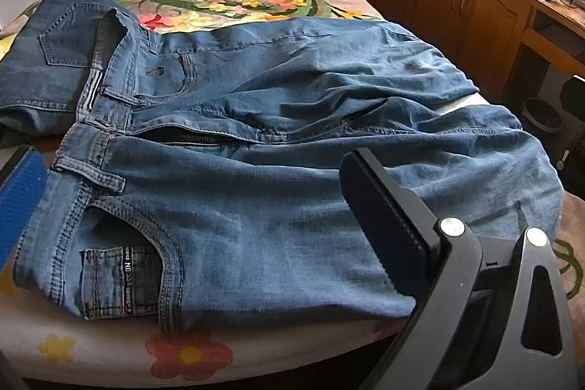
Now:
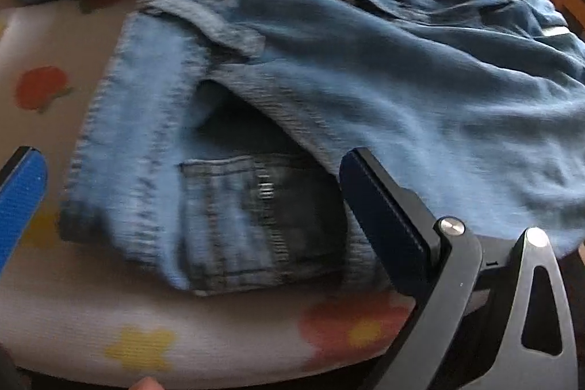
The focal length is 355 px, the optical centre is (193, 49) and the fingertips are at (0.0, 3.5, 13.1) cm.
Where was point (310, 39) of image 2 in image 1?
[158, 178]
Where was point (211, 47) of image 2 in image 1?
[93, 187]
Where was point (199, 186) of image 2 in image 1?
[91, 263]
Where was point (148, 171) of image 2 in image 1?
[58, 253]
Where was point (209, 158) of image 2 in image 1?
[98, 248]
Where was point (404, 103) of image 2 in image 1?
[236, 211]
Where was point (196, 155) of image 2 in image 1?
[92, 245]
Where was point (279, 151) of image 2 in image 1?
[140, 244]
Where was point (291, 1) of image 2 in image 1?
[146, 154]
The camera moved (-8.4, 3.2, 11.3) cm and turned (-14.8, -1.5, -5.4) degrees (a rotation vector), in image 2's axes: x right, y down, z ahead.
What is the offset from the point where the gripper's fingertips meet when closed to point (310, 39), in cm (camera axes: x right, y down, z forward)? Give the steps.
Match in image 1: (158, 178)
Lens distortion: small
Corrected for the turn = (158, 178) rotated by (14.8, 1.5, 5.4) degrees = (162, 78)
Disparity in x = 162 − 310 = -148 px
Pixels from centre = 162 − 193 = -31 px
Depth = (focal length × move right − pixels from centre × move ahead) ÷ disparity = (355 × (-8.4) − (-31) × 11.3) ÷ (-148) = (-2982 − (-350.3)) ÷ (-148) = -2631.7 ÷ (-148) = 17.8 cm
Right of the camera ≈ 6.1 cm
Down from the camera ≈ -0.5 cm
From the fingertips = (right, down, depth) − fingertips = (6.1, -0.5, 17.8) − (0.0, 3.5, 13.1) = (6.1, -4.0, 4.7) cm
If I closed now, would that point be between the fingertips? no
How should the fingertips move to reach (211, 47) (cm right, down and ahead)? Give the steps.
Match in image 1: (93, 187)
Lens distortion: too large to triangulate
Depth ≈ 16.0 cm
Right of the camera = (x − centre x) × depth ÷ focal length = (211 − 193) × 16.0 ÷ 355 = 0.8 cm
Down from the camera = (y − centre y) × depth ÷ focal length = (47 − 49) × 16.0 ÷ 355 = -0.1 cm
From the fingertips = (right, down, depth) − fingertips = (0.8, -0.1, 16.0) − (0.0, 3.5, 13.1) = (0.8, -3.6, 2.9) cm
If I closed now, would that point be between the fingertips? no
